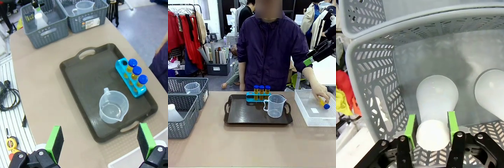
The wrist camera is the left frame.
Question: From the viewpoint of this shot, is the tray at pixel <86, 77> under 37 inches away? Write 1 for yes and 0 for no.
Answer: 1

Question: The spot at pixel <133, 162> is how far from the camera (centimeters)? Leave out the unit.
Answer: 44.6

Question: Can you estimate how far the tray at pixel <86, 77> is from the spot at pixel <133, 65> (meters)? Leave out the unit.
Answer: 0.213

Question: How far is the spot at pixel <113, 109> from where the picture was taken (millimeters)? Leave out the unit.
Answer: 540

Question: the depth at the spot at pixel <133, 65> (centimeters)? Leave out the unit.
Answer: 49.4

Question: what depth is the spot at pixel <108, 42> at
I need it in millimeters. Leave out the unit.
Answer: 700

